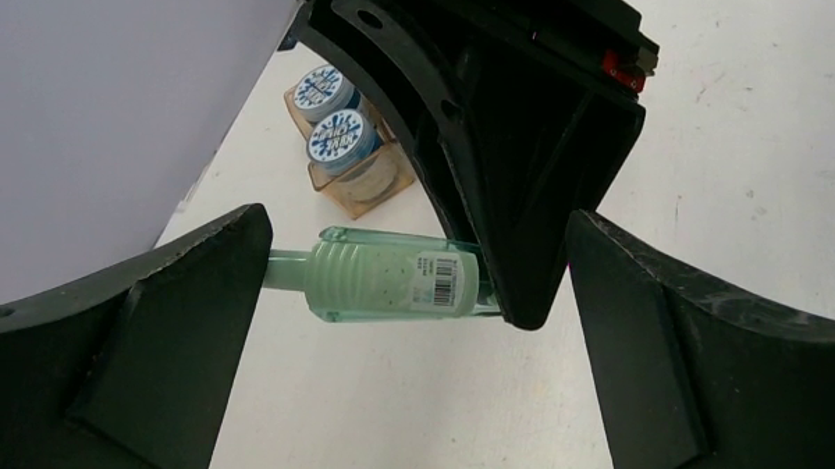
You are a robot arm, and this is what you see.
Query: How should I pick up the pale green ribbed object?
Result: grip it gently around its body
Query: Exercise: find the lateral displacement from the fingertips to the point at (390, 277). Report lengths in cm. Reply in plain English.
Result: Something like 0.7 cm to the left.
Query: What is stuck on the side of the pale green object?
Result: a white label with a barcode
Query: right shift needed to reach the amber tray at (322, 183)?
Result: No.
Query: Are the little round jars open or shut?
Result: Both jars are shut, with their lids on.
